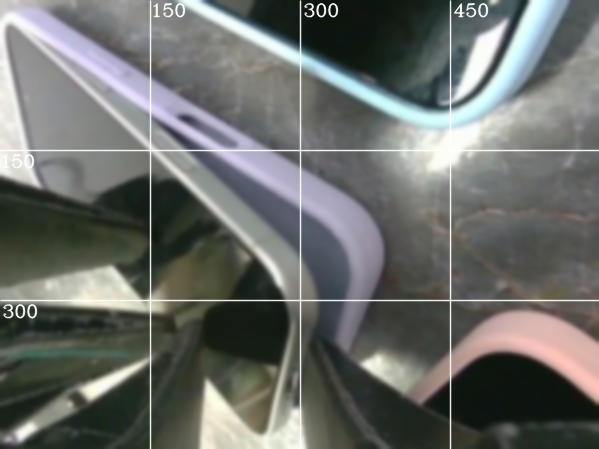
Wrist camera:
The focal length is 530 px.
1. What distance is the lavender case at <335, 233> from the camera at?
It's 114mm away.
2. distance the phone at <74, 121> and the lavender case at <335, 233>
Roughly 97mm in a straight line.
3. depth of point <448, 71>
87mm or so.
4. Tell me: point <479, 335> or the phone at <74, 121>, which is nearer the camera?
Closer: point <479, 335>
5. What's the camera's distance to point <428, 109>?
Somewhere near 91mm.
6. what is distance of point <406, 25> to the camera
About 88mm from the camera.
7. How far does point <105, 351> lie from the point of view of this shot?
It's 117mm away.
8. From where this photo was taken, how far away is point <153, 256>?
Maybe 151mm.
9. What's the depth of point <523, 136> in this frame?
95mm from the camera.
